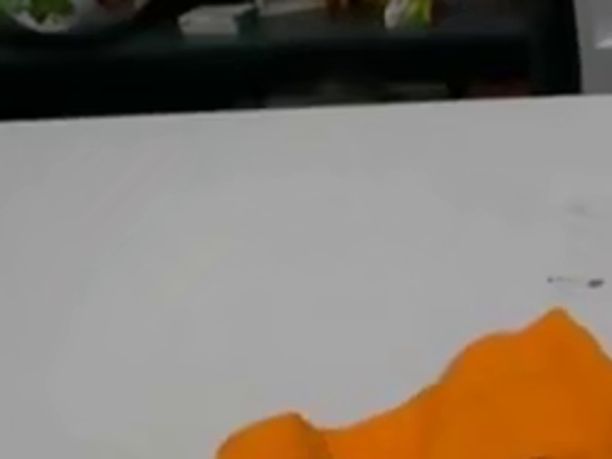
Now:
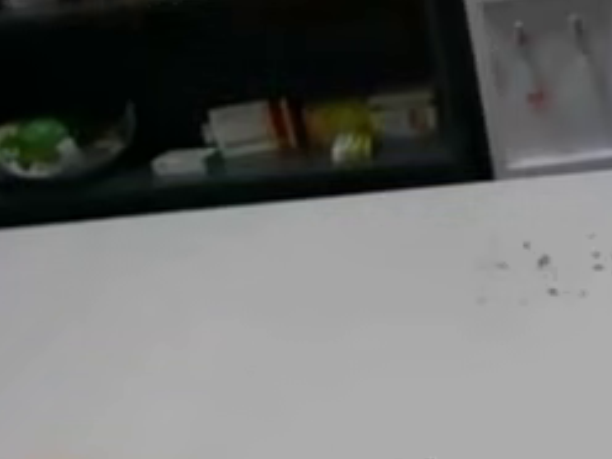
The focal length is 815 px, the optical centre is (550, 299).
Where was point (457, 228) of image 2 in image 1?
[517, 206]
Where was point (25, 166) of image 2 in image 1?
[39, 18]
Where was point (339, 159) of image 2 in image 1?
[393, 23]
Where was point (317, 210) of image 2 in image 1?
[292, 147]
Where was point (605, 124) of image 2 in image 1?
out of view
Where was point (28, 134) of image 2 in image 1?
out of view
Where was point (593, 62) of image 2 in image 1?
out of view
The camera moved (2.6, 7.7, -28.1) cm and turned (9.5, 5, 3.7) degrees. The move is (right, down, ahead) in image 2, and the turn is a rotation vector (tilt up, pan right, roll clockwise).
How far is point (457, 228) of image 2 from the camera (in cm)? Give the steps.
In image 1: (517, 206)
Lens distortion: small
With the camera's turn undone = (517, 206) rotated by (-9.5, -5, -3.7) degrees = (444, 346)
Parallax in y = 346 − 228 = 118 px
Pixels from centre = 346 − 299 = 47 px
Depth = (focal length × move down − pixels from centre × move ahead) / parallax = (815 × 7.7 − 47 × (-28.1)) / 118 = (6275.5 − (-1320.7)) / 118 = 7596.2 / 118 = 64.4 cm
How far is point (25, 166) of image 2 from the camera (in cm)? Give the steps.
In image 1: (39, 18)
Lens distortion: too large to triangulate
Estimated depth ≈ 178.5 cm
